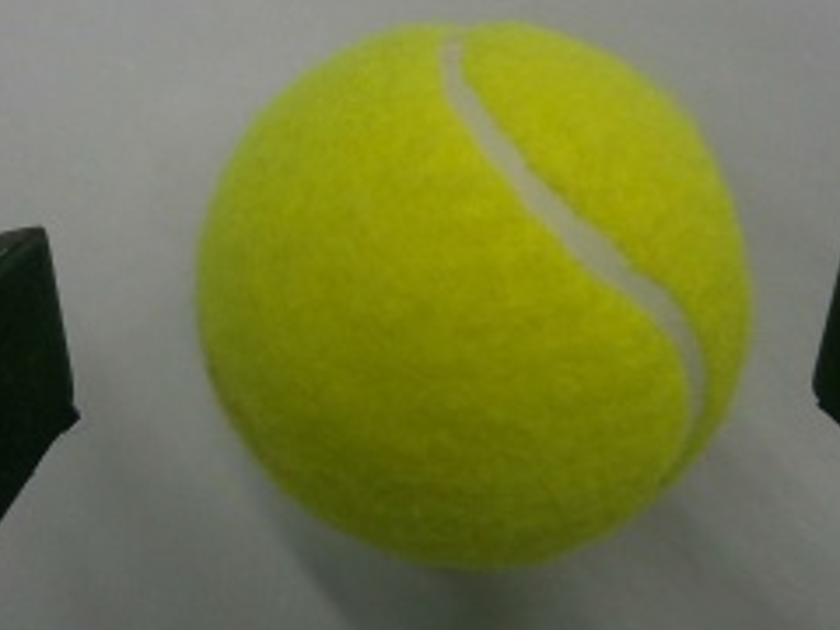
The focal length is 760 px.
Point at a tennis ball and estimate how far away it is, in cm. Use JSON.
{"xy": [474, 285], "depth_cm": 6.8}
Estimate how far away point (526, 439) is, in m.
0.069
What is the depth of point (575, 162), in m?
0.071
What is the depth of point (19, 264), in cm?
8.1
